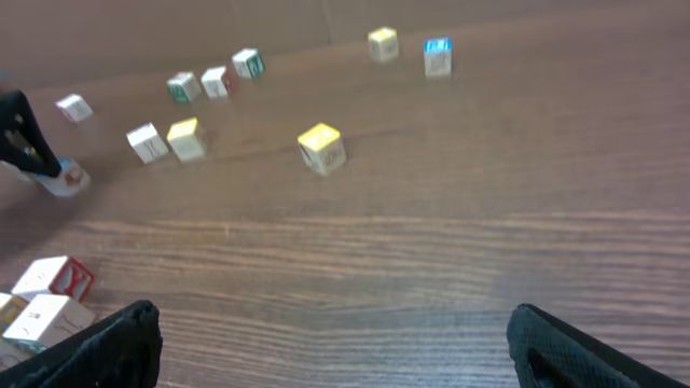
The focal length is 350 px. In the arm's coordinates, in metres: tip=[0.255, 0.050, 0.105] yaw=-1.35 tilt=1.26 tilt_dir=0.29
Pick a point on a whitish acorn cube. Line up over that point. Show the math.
Whitish acorn cube: pixel (321, 149)
Where the gripper would land: below the image
Offset right in the image ≈ -0.035 m
Offset up in the image ≈ 0.199 m
Image right, in the arm's axes = (cos(yaw), sin(yaw)) = (cos(-1.35), sin(-1.35)) = (0.219, -0.976)
Image up, in the arm's axes = (-sin(yaw), cos(yaw)) = (0.976, 0.219)
Move = offset right * image right + offset up * image up = -0.035 * (0.219, -0.976) + 0.199 * (0.976, 0.219) = (0.187, 0.078) m
Goal = tip + move = (0.255, 0.050) + (0.187, 0.078) = (0.442, 0.128) m
Length of the move = sqrt(0.187^2 + 0.078^2) = 0.203 m
Already lined up (within 0.02 m)? 0.203 >= 0.02, so no
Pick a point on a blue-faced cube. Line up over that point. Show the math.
Blue-faced cube: pixel (437, 46)
Where the gripper would land: below the image
Offset right in the image ≈ 0.090 m
Offset up in the image ≈ 0.353 m
Image right, in the arm's axes = (cos(yaw), sin(yaw)) = (cos(-1.35), sin(-1.35)) = (0.219, -0.976)
Image up, in the arm's axes = (-sin(yaw), cos(yaw)) = (0.976, 0.219)
Move = offset right * image right + offset up * image up = 0.090 * (0.219, -0.976) + 0.353 * (0.976, 0.219) = (0.364, -0.011) m
Goal = tip + move = (0.255, 0.050) + (0.364, -0.011) = (0.619, 0.039) m
Length of the move = sqrt(0.364^2 + (-0.011)^2) = 0.364 m
Already lined up (within 0.02 m)? 0.364 >= 0.02, so no
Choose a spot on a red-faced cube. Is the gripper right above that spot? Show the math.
Red-faced cube: pixel (56, 275)
Where the gripper would land: below the image
Offset right in the image ≈ -0.232 m
Offset up in the image ≈ 0.097 m
Image right, in the arm's axes = (cos(yaw), sin(yaw)) = (cos(-1.35), sin(-1.35)) = (0.219, -0.976)
Image up, in the arm's axes = (-sin(yaw), cos(yaw)) = (0.976, 0.219)
Move = offset right * image right + offset up * image up = -0.232 * (0.219, -0.976) + 0.097 * (0.976, 0.219) = (0.044, 0.248) m
Goal = tip + move = (0.255, 0.050) + (0.044, 0.248) = (0.299, 0.298) m
Length of the move = sqrt(0.044^2 + 0.248^2) = 0.252 m
Lined up (within 0.02 m)? 0.252 >= 0.02, so no
